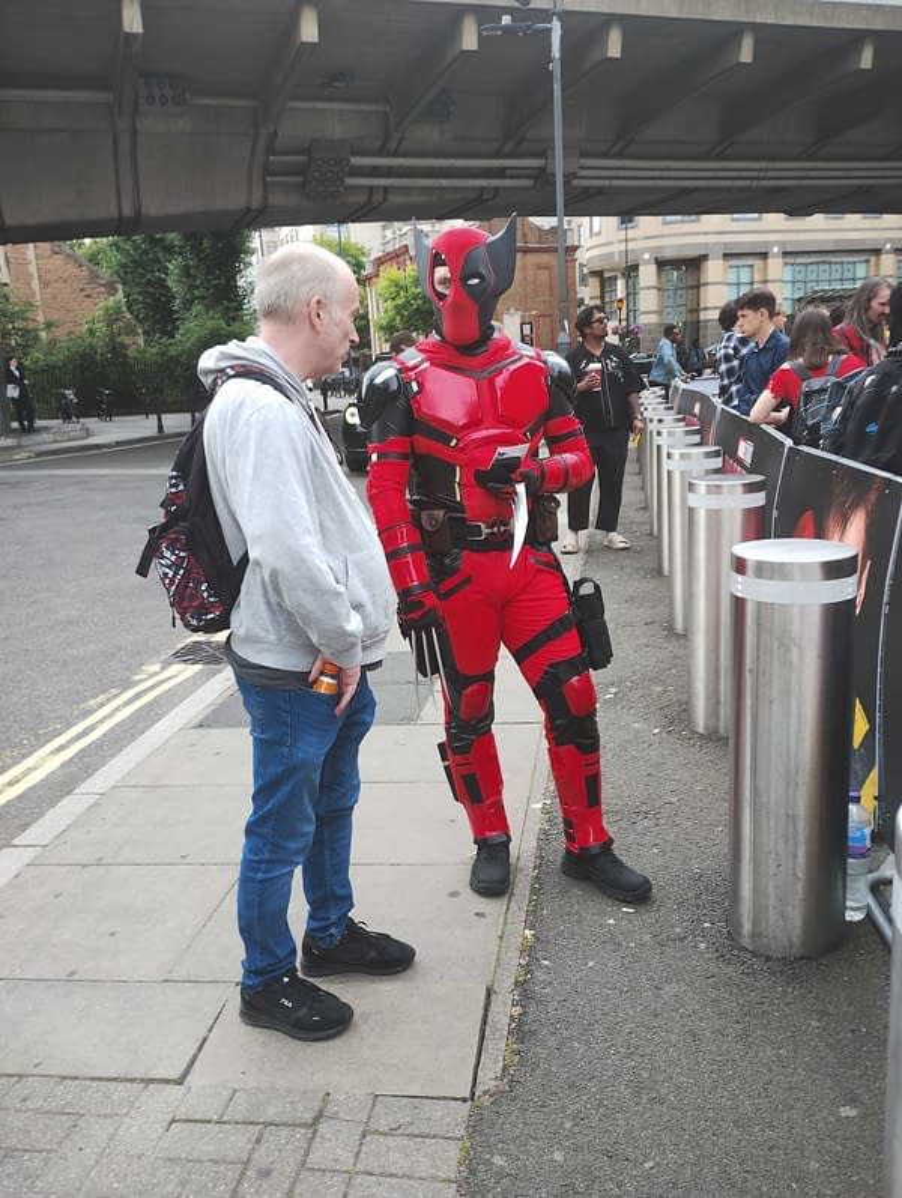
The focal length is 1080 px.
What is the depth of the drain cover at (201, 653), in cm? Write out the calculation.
Endpoints: (170, 657), (225, 655)
Physical size ≈ 37.0 cm
Apparent size = √((225 - 170)² + (657 - 655)²) = 55 px
Depth = focal length × physical size / apparent size = 1080 × 37.0 / 55 = 726.5 cm
